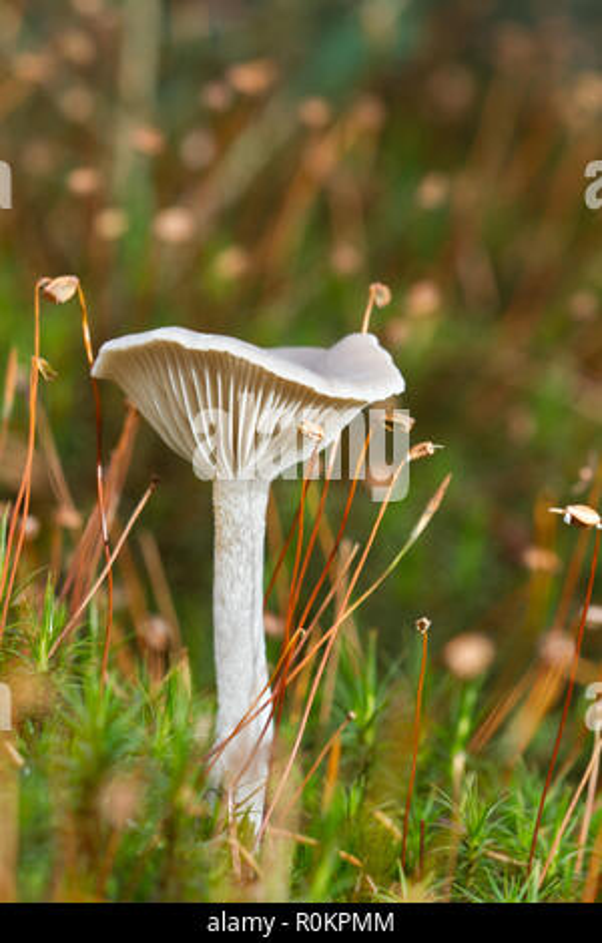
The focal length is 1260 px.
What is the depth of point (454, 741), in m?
0.192
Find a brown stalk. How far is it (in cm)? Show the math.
Location: (99, 478)
Edges: (79, 281), (103, 683)
Size in the image = √((103 − 79)² + (683 − 281)²) = 403 px
Real size ≈ 5.1 cm
Depth = focal length × real size / size in the image = 1260 × 5.1 / 403 = 15.9 cm
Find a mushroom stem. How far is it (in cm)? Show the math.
Location: (241, 641)
Edges: (237, 480), (257, 825)
Size in the image = √((257 − 237)² + (825 − 480)²) = 346 px
Real size ≈ 4.6 cm
Depth = focal length × real size / size in the image = 1260 × 4.6 / 346 = 16.8 cm
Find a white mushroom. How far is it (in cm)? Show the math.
Location: (241, 464)
Edges: (241, 809), (245, 344)
Size in the image = √((245 − 241)² + (809 − 344)²) = 465 px
Real size ≈ 6.0 cm
Depth = focal length × real size / size in the image = 1260 × 6.0 / 465 = 16.3 cm
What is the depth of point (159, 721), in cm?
16.0
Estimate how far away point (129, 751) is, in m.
0.152
